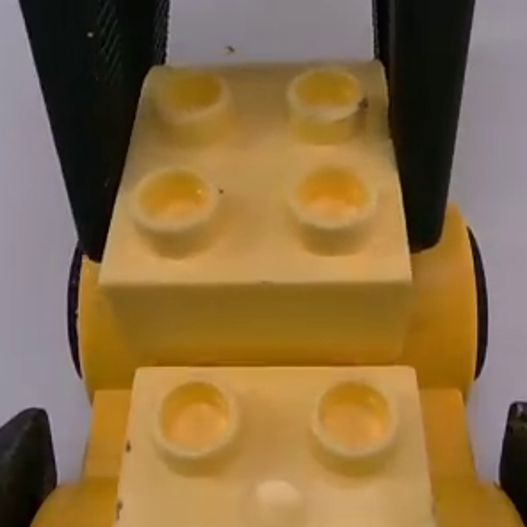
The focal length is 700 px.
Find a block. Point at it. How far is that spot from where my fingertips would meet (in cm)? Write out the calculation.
Where the fingertips would meet: pixel (281, 447), depth ≈ 9.5 cm
Block: pixel (276, 490), depth ≈ 6.9 cm
Forward = object depth − fingertip depth = 6.9 − 9.5 = -2.6 cm
Right of the fingertips ≈ -0.1 cm
Down from the fingertips ≈ -0.5 cm
Total distance = √(forward² + right² + down²) = √((-2.6)² + (-0.1)² + (-0.5)²) = 2.6 cm
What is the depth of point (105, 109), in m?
0.08
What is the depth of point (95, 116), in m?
0.08
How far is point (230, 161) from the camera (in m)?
0.09
